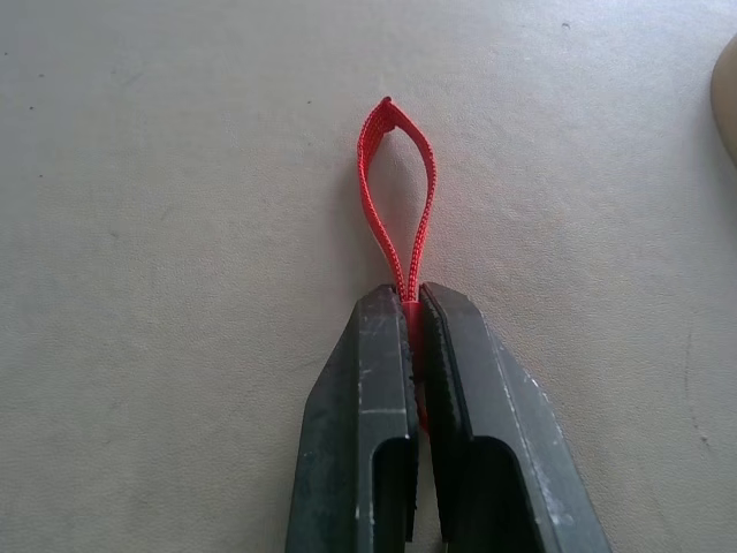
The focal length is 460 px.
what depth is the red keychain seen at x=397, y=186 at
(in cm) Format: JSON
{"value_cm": 12}
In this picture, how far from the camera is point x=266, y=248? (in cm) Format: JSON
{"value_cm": 11}
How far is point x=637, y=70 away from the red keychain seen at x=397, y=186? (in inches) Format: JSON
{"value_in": 4}
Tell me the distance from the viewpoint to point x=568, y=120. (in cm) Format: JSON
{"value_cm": 14}
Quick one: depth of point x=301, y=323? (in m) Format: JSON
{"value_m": 0.10}
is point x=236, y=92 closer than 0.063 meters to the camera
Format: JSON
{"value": false}
